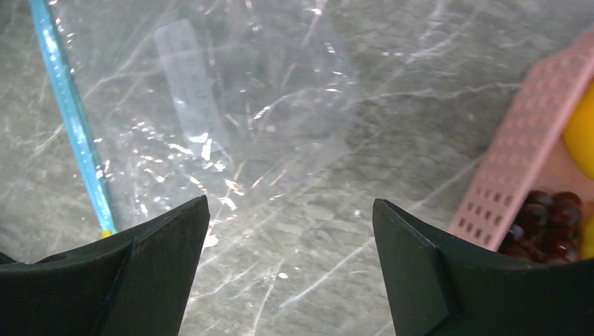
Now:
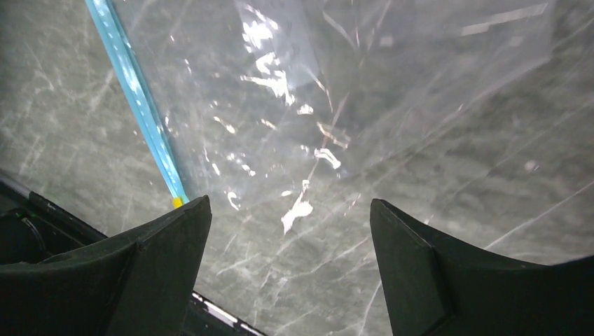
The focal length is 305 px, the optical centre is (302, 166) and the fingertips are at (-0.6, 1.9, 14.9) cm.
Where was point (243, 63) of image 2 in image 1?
[173, 132]
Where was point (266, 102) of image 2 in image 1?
[187, 161]
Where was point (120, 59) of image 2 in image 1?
[71, 118]
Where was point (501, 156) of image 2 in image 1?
[340, 206]
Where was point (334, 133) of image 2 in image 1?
[235, 185]
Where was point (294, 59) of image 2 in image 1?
[209, 134]
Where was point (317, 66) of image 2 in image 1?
[225, 140]
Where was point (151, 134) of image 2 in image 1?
[90, 178]
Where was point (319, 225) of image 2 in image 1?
[222, 253]
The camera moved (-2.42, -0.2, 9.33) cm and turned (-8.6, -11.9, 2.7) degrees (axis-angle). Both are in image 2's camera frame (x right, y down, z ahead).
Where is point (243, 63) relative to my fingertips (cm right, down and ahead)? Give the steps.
In image 1: (173, 132)
Lens distortion: small
With the camera's turn undone = (173, 132) rotated by (8.6, 11.9, -2.7) degrees = (238, 93)
Parallax in y = 93 - 63 = 30 px
Pixels from centre = 93 - 166 = -73 px
Depth = (focal length · move down - pixels from centre · move ahead) / parallax = (305 · (-0.2) - (-73) · 9.33) / 30 = (-61 - (-681.09)) / 30 = 620.09 / 30 = 20.7 cm
Right of the camera = (x - centre x) · depth / focal length = (243 - 302) · 20.7 / 305 = -4.0 cm
Down from the camera = (y - centre y) · depth / focal length = (63 - 166) · 20.7 / 305 = -7.0 cm
From the fingertips = (right, down, depth) - fingertips = (-4.0, -7.0, 20.7) - (-0.6, 1.9, 14.9) = (-3.4, -8.9, 5.8) cm
Between the fingers? no
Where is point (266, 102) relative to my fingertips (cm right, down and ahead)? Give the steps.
In image 1: (187, 161)
Lens distortion: small
With the camera's turn undone = (187, 161) rotated by (8.6, 11.9, -2.7) degrees = (253, 120)
Parallax in y = 120 - 102 = 18 px
Pixels from centre = 120 - 166 = -46 px
Depth = (focal length · move down - pixels from centre · move ahead) / parallax = (305 · (-0.2) - (-46) · 9.33) / 18 = (-61 - (-429.18)) / 18 = 368.18 / 18 = 20.5 cm
Right of the camera = (x - centre x) · depth / focal length = (266 - 302) · 20.5 / 305 = -2.4 cm
Down from the camera = (y - centre y) · depth / focal length = (102 - 166) · 20.5 / 305 = -4.3 cm
From the fingertips = (right, down, depth) - fingertips = (-2.4, -4.3, 20.5) - (-0.6, 1.9, 14.9) = (-1.8, -6.2, 5.6) cm
Between the fingers? no
